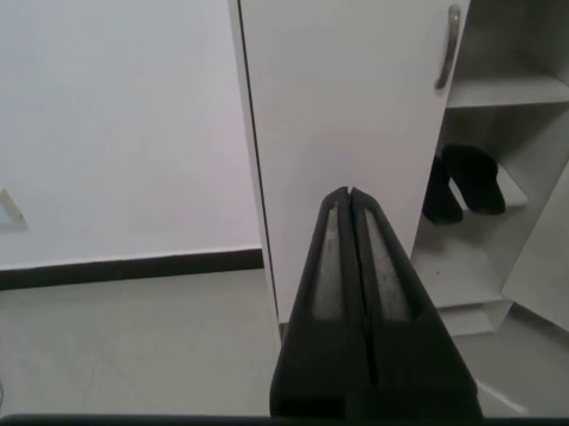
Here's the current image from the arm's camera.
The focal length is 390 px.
Which one is closer to the lens, the surface at x=369, y=136 or the surface at x=538, y=240, in this image?
the surface at x=369, y=136
Estimate how far the surface at x=127, y=147 lies from the surface at x=196, y=178 in the physical scene. Report lengths in mm. Roughly is fine.
147 mm
What distance is the surface at x=130, y=347 from the camera at? Report lengths in mm. Roughly is fine.
920 mm
Compare the depth of the surface at x=127, y=147 and the surface at x=6, y=256. Which is farther?
the surface at x=6, y=256
What depth would a depth sensor at the camera report for the surface at x=49, y=399? Report lengths in mm. Roughly is fine.
850 mm
Camera distance of the surface at x=196, y=178? Report lengths in mm. Roughly is fine.
865 mm
What's the 3D distance the surface at x=369, y=136 to the surface at x=49, y=399? Report lengths in mm. Roughly is fine.
858 mm
